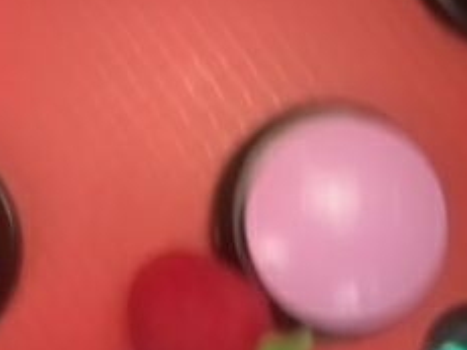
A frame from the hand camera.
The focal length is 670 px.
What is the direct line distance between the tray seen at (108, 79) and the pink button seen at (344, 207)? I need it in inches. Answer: Just about 4.0 inches.
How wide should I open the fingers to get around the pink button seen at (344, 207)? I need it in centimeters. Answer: Around 7.1 centimeters across.
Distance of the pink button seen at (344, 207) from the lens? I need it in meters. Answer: That's 0.227 meters.
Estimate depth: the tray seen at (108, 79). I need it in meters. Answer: Its depth is about 0.260 meters.
